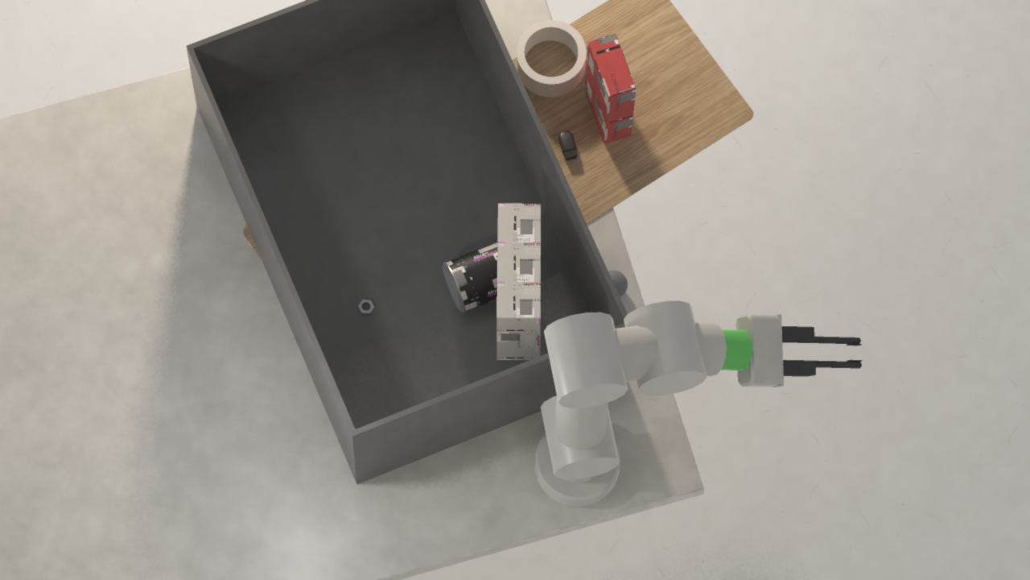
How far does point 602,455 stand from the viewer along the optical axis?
5.188 meters

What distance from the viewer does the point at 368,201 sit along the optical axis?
5497 mm

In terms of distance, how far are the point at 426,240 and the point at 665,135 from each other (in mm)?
371

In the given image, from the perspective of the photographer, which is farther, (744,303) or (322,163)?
(744,303)

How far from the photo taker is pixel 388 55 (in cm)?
557.1

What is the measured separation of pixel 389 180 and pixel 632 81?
1.263 feet

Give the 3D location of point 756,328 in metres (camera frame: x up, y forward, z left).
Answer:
(-0.049, 5.040, -0.310)

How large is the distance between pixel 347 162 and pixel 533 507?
0.564 metres

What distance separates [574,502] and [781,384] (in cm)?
41.3

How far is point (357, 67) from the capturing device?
5.564 m

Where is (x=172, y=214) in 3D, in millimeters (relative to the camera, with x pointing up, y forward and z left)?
(105, 5490, 477)

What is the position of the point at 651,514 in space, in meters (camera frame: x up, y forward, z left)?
(-0.343, 6.030, -0.209)

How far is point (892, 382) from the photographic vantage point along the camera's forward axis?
6105 millimetres

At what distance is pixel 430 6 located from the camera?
5.537 meters

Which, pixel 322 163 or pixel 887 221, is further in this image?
pixel 887 221

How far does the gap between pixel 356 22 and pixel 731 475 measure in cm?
102.8

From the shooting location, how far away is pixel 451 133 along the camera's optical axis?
5532 mm

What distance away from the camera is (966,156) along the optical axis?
6.231 metres

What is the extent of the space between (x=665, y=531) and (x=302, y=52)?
1.018 metres

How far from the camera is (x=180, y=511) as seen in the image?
534.7cm
